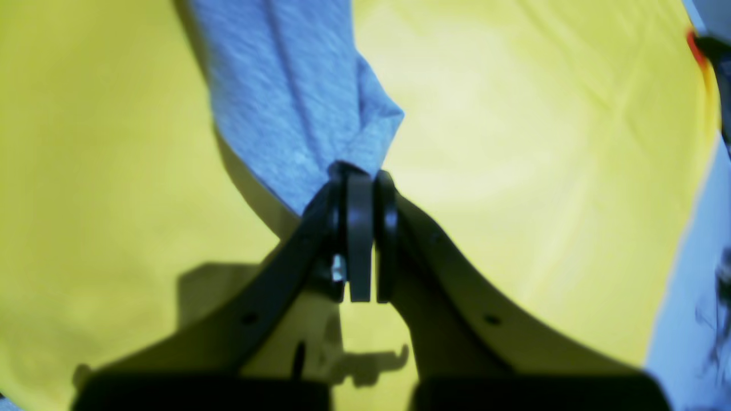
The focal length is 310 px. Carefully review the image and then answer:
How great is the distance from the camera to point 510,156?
0.273m

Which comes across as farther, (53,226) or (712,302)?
(712,302)

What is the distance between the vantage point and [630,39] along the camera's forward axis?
37.7 cm

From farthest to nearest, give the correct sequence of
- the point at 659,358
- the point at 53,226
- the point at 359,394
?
the point at 659,358 > the point at 359,394 > the point at 53,226

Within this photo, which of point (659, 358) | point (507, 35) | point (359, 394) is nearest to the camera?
point (359, 394)

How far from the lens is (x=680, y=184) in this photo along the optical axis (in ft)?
1.397

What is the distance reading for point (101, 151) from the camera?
147mm

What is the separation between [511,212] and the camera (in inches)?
10.71

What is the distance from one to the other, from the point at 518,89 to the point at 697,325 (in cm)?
46.4

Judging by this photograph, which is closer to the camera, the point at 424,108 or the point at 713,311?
the point at 424,108

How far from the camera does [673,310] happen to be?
0.408 m

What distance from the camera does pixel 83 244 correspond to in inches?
5.63

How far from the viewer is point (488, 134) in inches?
10.30

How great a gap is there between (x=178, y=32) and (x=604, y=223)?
1.361 feet

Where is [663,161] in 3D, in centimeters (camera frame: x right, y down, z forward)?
(39.0, -5.9, 40.5)

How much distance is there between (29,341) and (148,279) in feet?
0.161

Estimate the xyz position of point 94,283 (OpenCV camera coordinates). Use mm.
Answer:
(-127, 36, 144)

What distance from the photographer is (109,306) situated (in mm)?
146

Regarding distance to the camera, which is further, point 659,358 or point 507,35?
point 659,358

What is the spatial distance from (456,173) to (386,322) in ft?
0.402

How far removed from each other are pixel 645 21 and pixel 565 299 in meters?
0.378

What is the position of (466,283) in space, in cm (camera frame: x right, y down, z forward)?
(2.2, 1.7, 6.8)

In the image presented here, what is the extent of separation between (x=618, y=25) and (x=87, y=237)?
0.534 m
